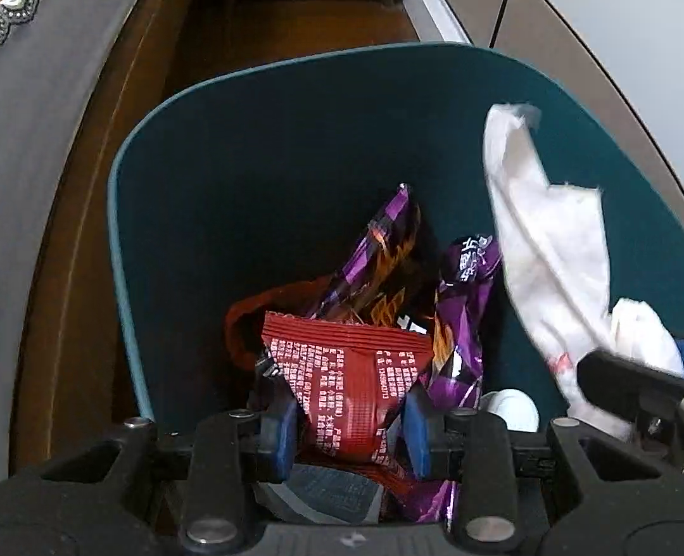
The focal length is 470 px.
Question: Quick sanity check: the spot at column 593, row 121 more than 100 millimeters out from the camera?
Answer: yes

Question: Give me the direct distance from the red snack wrapper at pixel column 353, row 384 to the teal wastebasket at pixel column 128, row 261. Measure in millimeters. Roughly is fine. Leave out the unit.
Answer: 87

Question: What's the depth of the teal wastebasket at pixel column 128, row 261 in this frame in millimeters? Roughly is fine. Leave out the unit.
Answer: 153

Question: Given the red snack wrapper at pixel column 353, row 384 and the spot at column 147, row 34, return the one farther from the camera.
Answer: spot at column 147, row 34

Question: Need depth of the spot at column 515, row 54 from the camera. Measure in millimeters. Roughly is fine. Leave out the unit.
Answer: 613

Question: Depth estimate for the spot at column 158, row 119, please. Measure in millimeters. Roughly is fine. Leave out the unit.
Answer: 187

